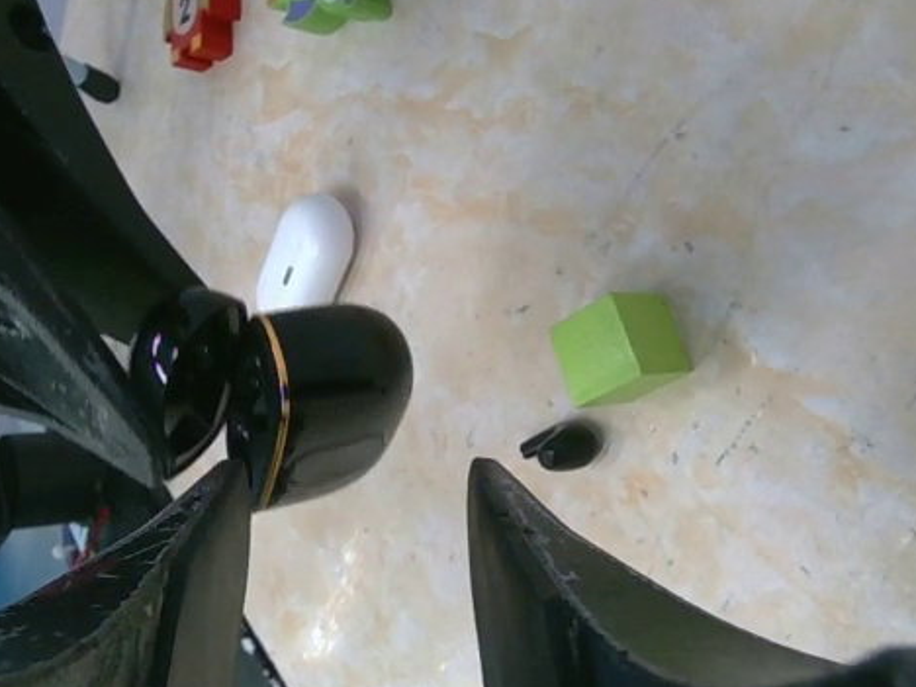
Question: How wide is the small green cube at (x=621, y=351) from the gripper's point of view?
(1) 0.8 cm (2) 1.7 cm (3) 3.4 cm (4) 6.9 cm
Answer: 3

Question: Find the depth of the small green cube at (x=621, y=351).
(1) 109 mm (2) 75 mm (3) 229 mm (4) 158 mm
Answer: 3

